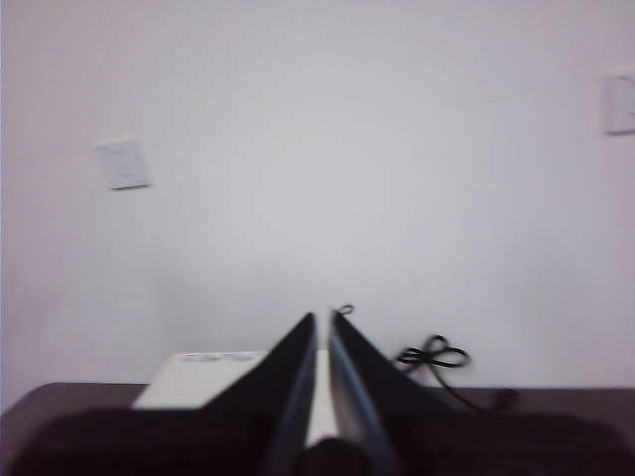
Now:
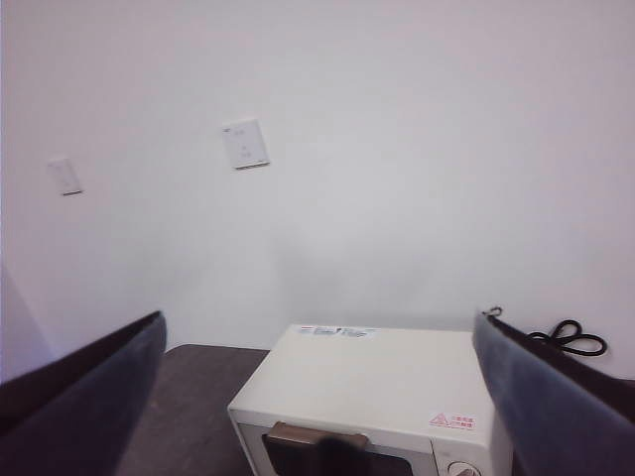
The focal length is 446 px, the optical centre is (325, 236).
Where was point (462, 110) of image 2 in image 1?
[341, 142]
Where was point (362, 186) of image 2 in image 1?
[249, 210]
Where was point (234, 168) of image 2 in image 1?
[110, 188]
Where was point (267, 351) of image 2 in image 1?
[146, 384]
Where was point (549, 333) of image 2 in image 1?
[421, 348]
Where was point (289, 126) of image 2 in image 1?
[172, 148]
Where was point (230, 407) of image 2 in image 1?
hidden
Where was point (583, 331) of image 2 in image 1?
[450, 345]
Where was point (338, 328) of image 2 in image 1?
[225, 354]
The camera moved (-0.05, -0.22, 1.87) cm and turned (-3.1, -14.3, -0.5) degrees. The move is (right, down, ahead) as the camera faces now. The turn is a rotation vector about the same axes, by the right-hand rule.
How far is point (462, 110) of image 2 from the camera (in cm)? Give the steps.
In image 1: (341, 142)
Lens distortion: small
Without the rotation = (341, 142) rotated by (3.1, 14.3, 0.5) degrees = (458, 112)
Parallax in x = 458 − 462 = -4 px, too small to triangulate
Estimated depth ≈ 70.7 cm
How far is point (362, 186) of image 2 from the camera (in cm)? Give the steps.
In image 1: (249, 210)
Lens distortion: small
Without the rotation = (249, 210) rotated by (3.1, 14.3, 0.5) degrees = (361, 186)
Parallax in x = 361 − 362 = -1 px, too small to triangulate
Estimated depth ≈ 83.1 cm
